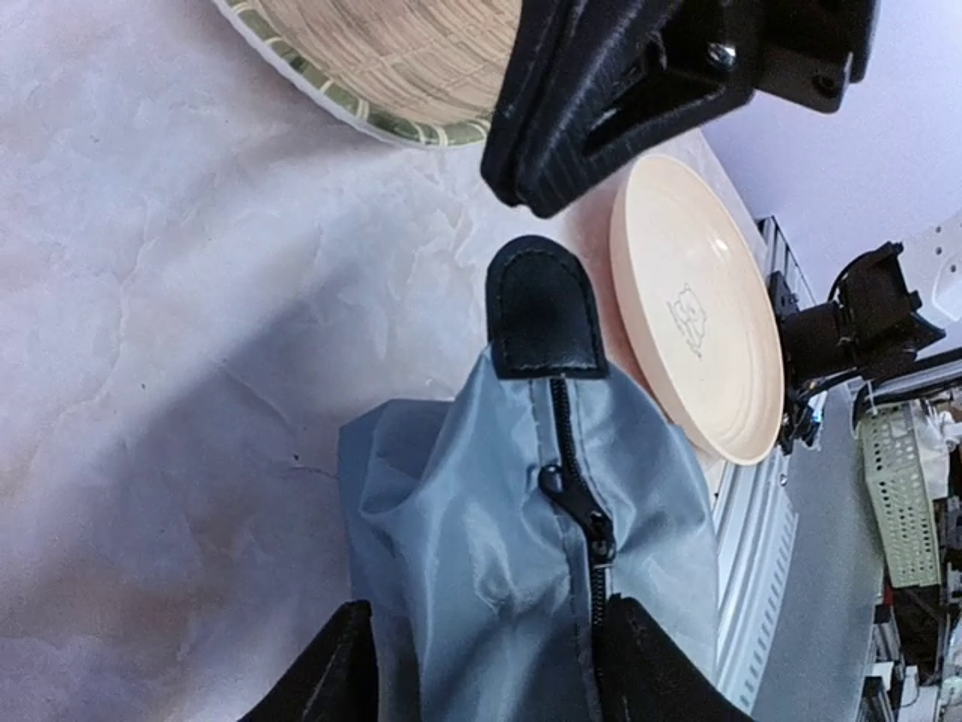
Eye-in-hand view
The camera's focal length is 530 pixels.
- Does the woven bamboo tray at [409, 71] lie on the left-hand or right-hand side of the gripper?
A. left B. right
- A.
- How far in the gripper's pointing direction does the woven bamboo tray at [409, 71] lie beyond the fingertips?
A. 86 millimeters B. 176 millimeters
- B.
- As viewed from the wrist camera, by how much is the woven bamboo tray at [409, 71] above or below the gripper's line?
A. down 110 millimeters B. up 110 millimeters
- B.
